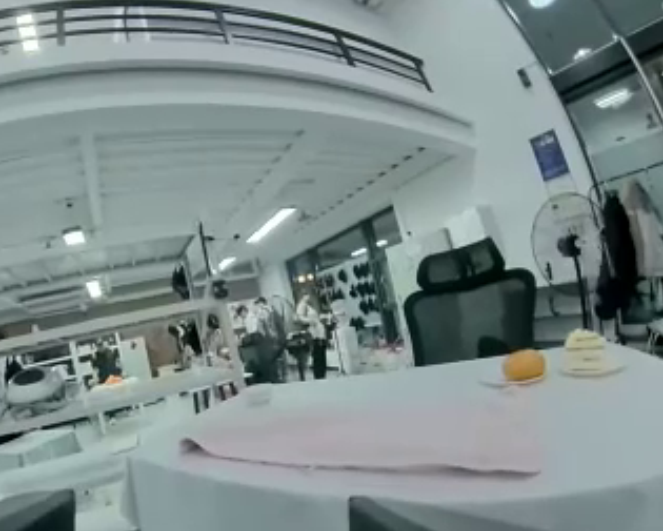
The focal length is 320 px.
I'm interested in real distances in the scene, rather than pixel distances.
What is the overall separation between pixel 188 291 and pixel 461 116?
11.802 feet

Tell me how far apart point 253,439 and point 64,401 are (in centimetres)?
143.8

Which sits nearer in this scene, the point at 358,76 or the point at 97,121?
the point at 97,121

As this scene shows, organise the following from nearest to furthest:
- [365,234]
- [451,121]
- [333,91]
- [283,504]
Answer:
1. [283,504]
2. [333,91]
3. [451,121]
4. [365,234]

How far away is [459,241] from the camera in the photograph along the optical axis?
3.947 m

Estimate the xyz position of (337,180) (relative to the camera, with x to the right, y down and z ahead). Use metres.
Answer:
(0.112, -1.163, 4.578)

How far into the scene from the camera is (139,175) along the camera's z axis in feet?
8.923

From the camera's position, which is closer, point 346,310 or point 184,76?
point 184,76

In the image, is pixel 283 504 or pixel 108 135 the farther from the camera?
pixel 108 135

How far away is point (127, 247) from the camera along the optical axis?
1784 millimetres

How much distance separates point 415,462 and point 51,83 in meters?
2.415

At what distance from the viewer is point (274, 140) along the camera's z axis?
3.141 m

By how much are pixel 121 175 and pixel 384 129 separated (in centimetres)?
247.1

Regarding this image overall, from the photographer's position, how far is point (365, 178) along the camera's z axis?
476.8cm

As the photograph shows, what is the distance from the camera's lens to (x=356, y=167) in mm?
4376

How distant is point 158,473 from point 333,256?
16.791 feet

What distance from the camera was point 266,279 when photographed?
519.0 cm

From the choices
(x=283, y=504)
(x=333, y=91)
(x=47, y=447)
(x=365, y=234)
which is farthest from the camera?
(x=365, y=234)

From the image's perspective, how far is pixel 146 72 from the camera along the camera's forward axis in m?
1.733

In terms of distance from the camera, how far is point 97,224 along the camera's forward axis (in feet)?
9.461

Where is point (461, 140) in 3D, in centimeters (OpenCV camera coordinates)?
(154.2, -144.1, 384.5)

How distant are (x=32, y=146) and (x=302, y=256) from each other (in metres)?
4.288

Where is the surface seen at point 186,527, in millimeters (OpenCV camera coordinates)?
(-250, 518, 445)
